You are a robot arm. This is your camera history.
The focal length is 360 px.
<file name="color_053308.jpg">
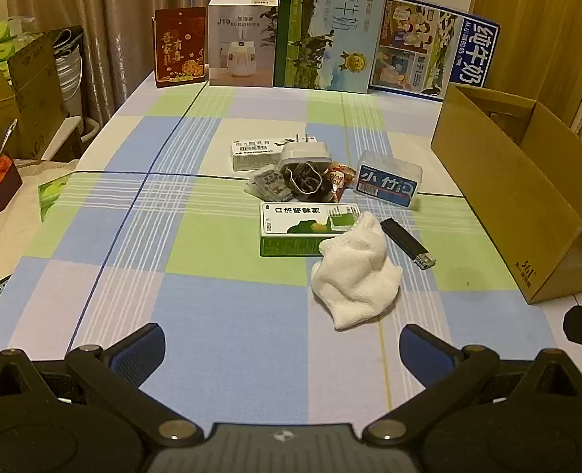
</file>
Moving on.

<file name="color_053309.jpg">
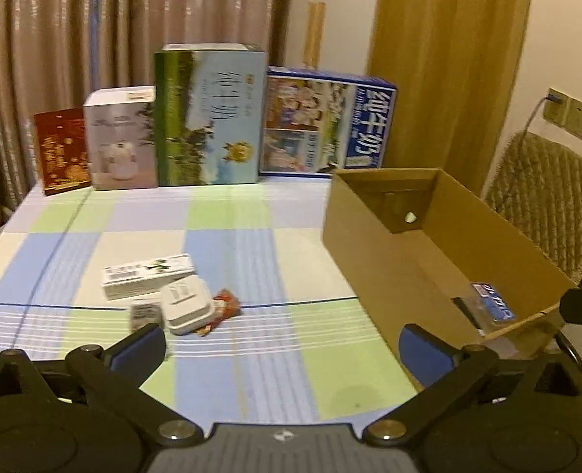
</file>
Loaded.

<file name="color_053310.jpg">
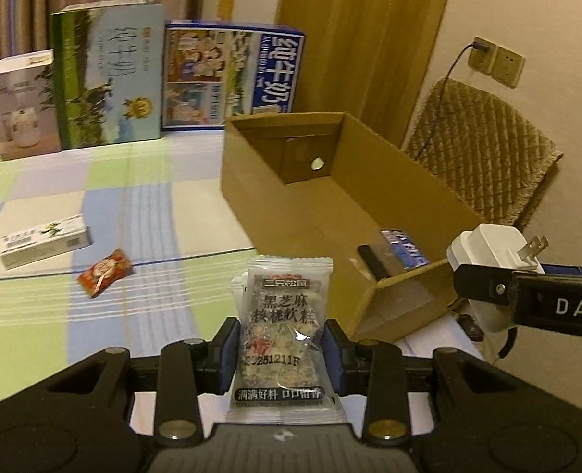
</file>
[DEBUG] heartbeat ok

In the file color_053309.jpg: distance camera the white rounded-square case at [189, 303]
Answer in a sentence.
The distance between the lens and the white rounded-square case at [189, 303] is 40.4 centimetres.
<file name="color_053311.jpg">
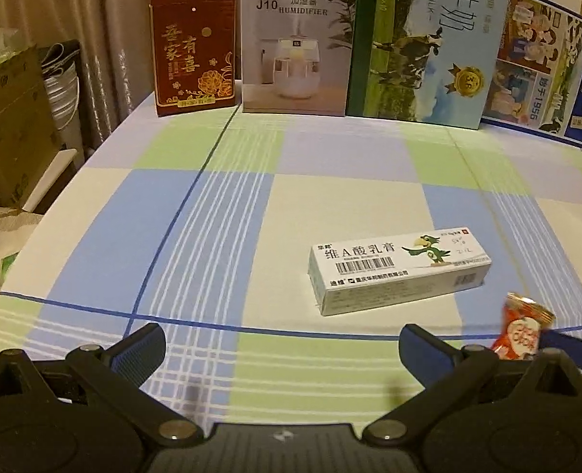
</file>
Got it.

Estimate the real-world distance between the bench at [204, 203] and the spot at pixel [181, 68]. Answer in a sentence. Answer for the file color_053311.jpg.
The distance of the bench at [204, 203] from the spot at pixel [181, 68] is about 21.3 centimetres.
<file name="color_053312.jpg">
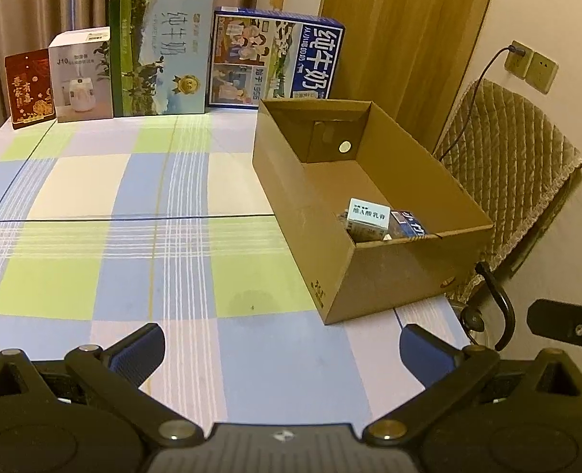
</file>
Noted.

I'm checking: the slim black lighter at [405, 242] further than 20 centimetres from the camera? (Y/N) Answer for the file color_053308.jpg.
Y
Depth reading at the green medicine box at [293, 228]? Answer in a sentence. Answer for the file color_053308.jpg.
The image puts the green medicine box at [293, 228] at a depth of 37.6 centimetres.
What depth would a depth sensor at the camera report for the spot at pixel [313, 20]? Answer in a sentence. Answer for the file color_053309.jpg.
Measured from the camera, the spot at pixel [313, 20] is 100.6 centimetres away.
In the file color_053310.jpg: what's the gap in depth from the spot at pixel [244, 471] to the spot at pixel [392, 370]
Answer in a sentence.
Compared with the spot at pixel [244, 471], the spot at pixel [392, 370] is farther from the lens by 3.5 centimetres.
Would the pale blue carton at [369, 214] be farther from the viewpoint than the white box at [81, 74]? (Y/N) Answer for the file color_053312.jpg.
N
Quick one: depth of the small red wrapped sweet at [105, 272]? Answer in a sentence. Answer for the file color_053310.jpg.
The estimated depth of the small red wrapped sweet at [105, 272] from the camera is 38.0 centimetres.
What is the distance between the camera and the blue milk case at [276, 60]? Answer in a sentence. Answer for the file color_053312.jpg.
The camera sees the blue milk case at [276, 60] at a depth of 71.1 centimetres.
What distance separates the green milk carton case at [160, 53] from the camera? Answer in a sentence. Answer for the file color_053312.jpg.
From the lens, the green milk carton case at [160, 53] is about 60.8 centimetres away.
